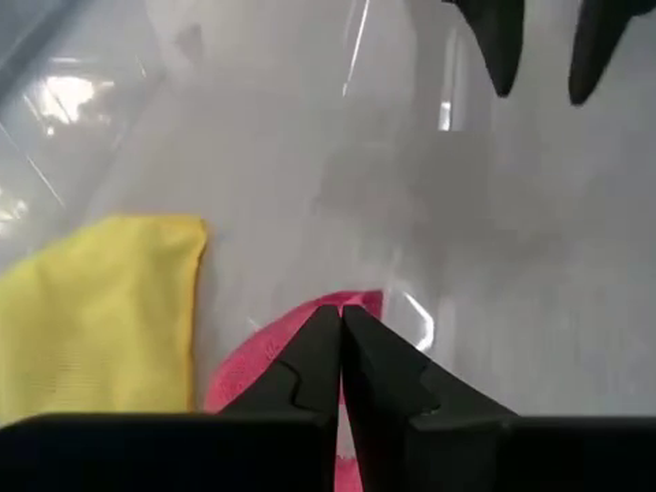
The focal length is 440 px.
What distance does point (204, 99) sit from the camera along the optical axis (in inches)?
14.28

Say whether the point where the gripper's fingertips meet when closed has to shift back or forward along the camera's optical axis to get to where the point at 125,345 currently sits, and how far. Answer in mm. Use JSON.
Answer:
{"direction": "forward", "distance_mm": 115}

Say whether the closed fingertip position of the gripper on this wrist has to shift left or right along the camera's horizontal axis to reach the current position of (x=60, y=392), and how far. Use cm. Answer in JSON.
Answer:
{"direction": "left", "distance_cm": 13.3}

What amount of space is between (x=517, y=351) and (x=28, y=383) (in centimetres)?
24.8

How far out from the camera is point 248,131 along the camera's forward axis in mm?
339

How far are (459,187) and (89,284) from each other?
0.237m

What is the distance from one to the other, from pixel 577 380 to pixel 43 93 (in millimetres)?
461

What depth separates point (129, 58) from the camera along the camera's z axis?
15.72 inches

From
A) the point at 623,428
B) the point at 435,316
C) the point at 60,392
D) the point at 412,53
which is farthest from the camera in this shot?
the point at 412,53

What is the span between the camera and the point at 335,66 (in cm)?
37.2

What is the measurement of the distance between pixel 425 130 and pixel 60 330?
26.8 centimetres

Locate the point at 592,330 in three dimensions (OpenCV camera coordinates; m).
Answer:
(0.142, 0.045, 0.244)

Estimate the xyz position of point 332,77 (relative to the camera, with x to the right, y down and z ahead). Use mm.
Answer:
(3, -138, 365)

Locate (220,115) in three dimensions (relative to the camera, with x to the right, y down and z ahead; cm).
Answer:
(-8.6, -10.5, 35.1)

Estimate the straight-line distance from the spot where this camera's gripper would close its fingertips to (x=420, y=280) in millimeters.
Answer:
164

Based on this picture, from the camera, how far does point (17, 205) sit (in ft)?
1.039

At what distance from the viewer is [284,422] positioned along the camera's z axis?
0.113 feet

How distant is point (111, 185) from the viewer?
1.053ft

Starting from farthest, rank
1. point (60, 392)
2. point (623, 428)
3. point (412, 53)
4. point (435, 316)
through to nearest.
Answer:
point (412, 53) → point (435, 316) → point (60, 392) → point (623, 428)

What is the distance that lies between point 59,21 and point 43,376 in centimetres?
39.9

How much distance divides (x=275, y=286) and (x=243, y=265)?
2.6cm

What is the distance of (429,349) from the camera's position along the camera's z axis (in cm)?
24.4

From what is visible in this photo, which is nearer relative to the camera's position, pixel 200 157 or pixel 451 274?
pixel 451 274

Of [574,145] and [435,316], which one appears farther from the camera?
[574,145]

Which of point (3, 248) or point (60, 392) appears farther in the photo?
point (3, 248)

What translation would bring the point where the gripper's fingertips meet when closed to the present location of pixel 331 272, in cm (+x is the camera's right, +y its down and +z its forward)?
(-0.2, -0.4, 16.3)

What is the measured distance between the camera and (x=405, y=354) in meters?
0.078
